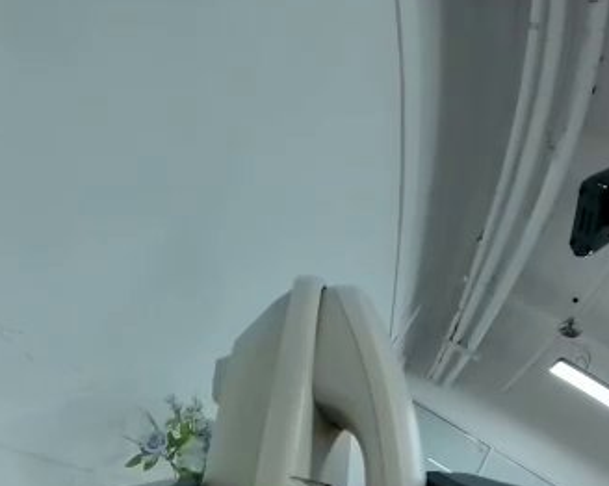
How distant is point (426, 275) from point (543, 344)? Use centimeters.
152

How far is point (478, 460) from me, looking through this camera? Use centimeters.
203

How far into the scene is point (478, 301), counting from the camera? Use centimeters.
189

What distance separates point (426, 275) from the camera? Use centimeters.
207

